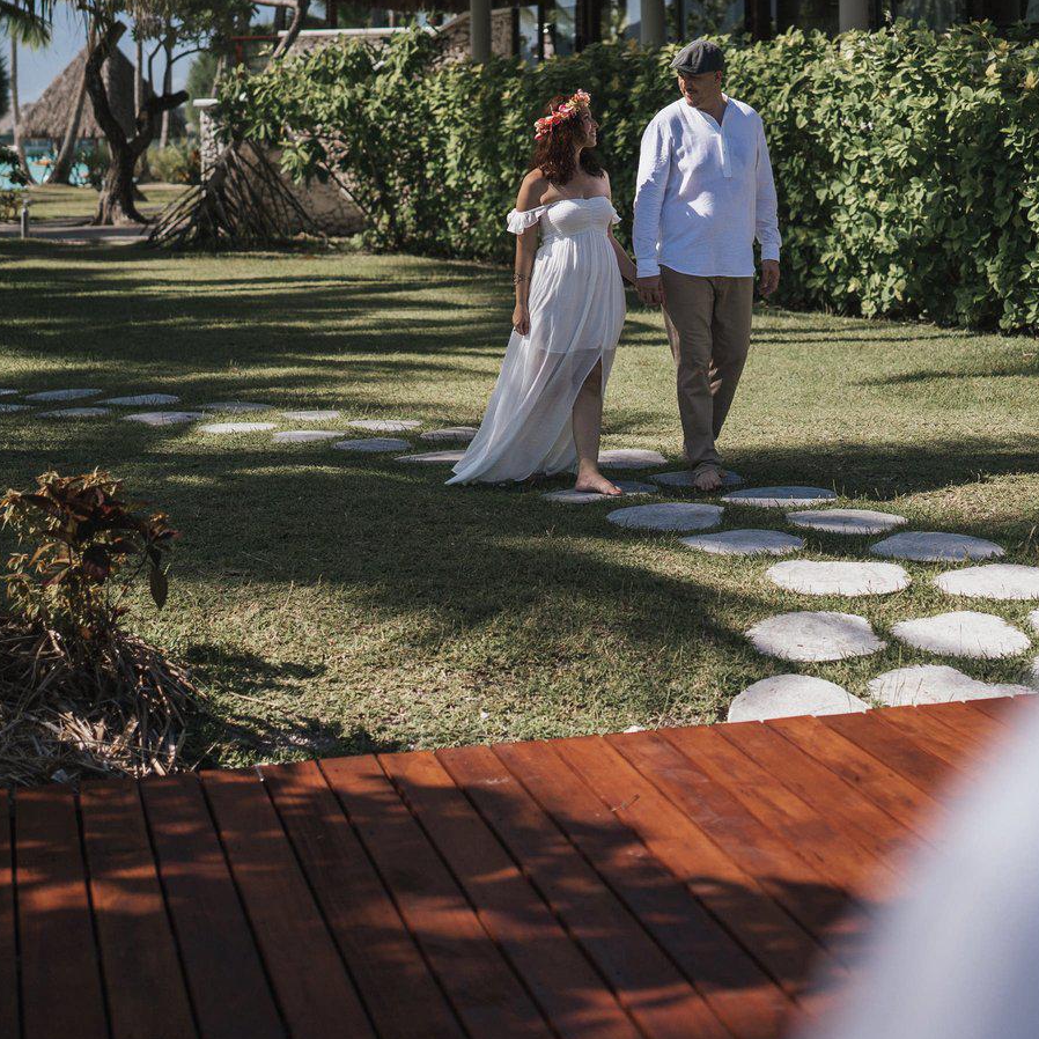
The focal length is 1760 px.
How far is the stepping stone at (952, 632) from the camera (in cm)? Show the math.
Endpoints: (891, 630), (1028, 637)
Physical span ≈ 38.1 cm
Apparent span = √((1028 − 891)² + (637 − 630)²) = 137 px
Depth = focal length × physical span / apparent span = 1760 × 38.1 / 137 = 489.5 cm
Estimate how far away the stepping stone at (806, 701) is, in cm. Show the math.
Endpoints: (726, 715), (870, 703)
Physical span ≈ 36.1 cm
Apparent span = √((870 − 726)² + (715 − 703)²) = 144 px
Depth = focal length × physical span / apparent span = 1760 × 36.1 / 144 = 441.2 cm
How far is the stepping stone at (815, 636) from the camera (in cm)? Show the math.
Endpoints: (745, 636), (877, 636)
Physical span ≈ 36.8 cm
Apparent span = 877 − 745 = 132 px
Depth = focal length × physical span / apparent span = 1760 × 36.8 / 132 = 490.7 cm
